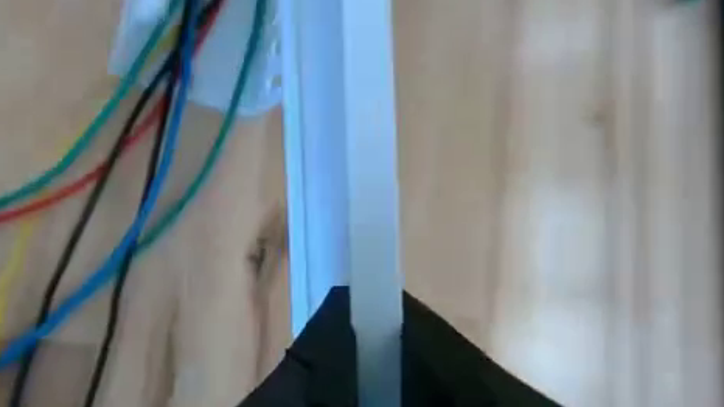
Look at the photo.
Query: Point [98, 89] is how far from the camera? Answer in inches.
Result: around 5.9 inches
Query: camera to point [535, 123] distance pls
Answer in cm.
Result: around 29.5 centimetres
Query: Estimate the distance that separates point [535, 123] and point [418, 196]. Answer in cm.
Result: around 10.7 centimetres
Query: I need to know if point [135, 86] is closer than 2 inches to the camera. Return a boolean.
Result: false
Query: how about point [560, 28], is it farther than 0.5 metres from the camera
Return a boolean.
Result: false
